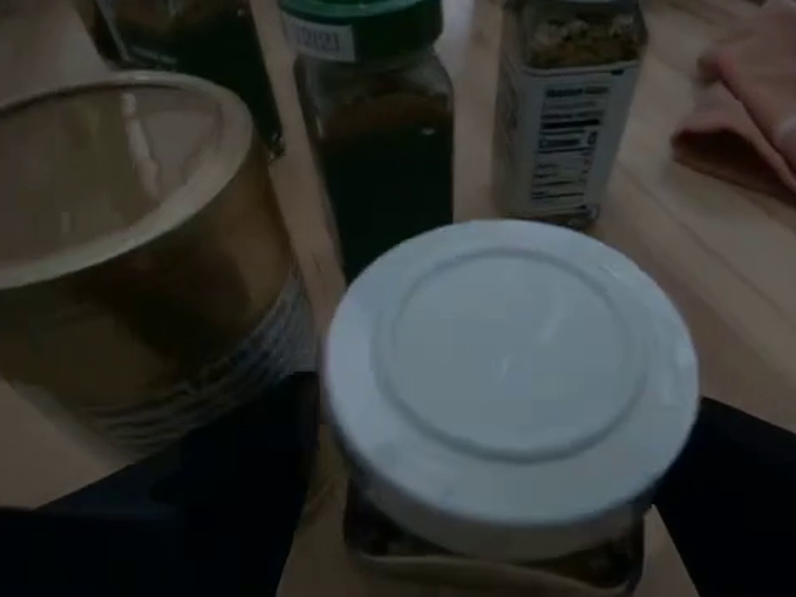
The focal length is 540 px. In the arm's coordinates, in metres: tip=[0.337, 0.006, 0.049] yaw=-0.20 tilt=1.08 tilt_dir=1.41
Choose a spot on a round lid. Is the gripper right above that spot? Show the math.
Round lid: pixel (513, 378)
Going straight down, the gripper lands at: (483, 393)
Offset right in the picture ≈ 0.003 m
Offset up in the picture ≈ -0.016 m (measured in the arm's xy plane; from this camera angle, the point appears above the landing spot)
Picture right, in the arm's axes = (cos(yaw), sin(yaw)) = (cos(-0.20), sin(-0.20)) = (0.980, -0.199)
Picture up, in the arm's axes = (-sin(yaw), cos(yaw)) = (0.199, 0.980)
Move = offset right × picture right + offset up × picture up = 0.003 × (0.980, -0.199) + (-0.016) × (0.199, 0.980) = (0.000, -0.016) m
Target = tip + move = (0.337, 0.006) + (0.000, -0.016) = (0.337, -0.010) m
Length of the move = √(0.000² + (-0.016)²) = 0.016 m
Lined up (within 0.02 m)? 0.016 < 0.02, so yes
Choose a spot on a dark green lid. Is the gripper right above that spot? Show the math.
Dark green lid: pixel (339, 30)
Going straight down, the gripper lands at: (483, 393)
Offset right in the picture ≈ -0.031 m
Offset up in the picture ≈ 0.083 m
Picture right, in the arm's axes = (cos(yaw), sin(yaw)) = (cos(-0.20), sin(-0.20)) = (0.980, -0.199)
Picture up, in the arm's axes = (-sin(yaw), cos(yaw)) = (0.199, 0.980)
Move = offset right × picture right + offset up × picture up = -0.031 × (0.980, -0.199) + 0.083 × (0.199, 0.980) = (-0.014, 0.088) m
Target = tip + move = (0.337, 0.006) + (-0.014, 0.088) = (0.323, 0.094) m
Length of the move = √((-0.014)² + 0.088²) = 0.089 m
Lined up (within 0.02 m)? 0.089 ≥ 0.02, so no
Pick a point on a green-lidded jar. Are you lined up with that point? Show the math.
Green-lidded jar: pixel (368, 72)
Going straight down, the gripper lands at: (483, 393)
Offset right in the picture ≈ -0.026 m
Offset up in the picture ≈ 0.087 m
Picture right, in the arm's axes = (cos(yaw), sin(yaw)) = (cos(-0.20), sin(-0.20)) = (0.980, -0.199)
Picture up, in the arm's axes = (-sin(yaw), cos(yaw)) = (0.199, 0.980)
Move = offset right × picture right + offset up × picture up = -0.026 × (0.980, -0.199) + 0.087 × (0.199, 0.980) = (-0.008, 0.090) m
Target = tip + move = (0.337, 0.006) + (-0.008, 0.090) = (0.329, 0.096) m
Length of the move = √((-0.008)² + 0.090²) = 0.090 m
Lined up (within 0.02 m)? 0.090 ≥ 0.02, so no
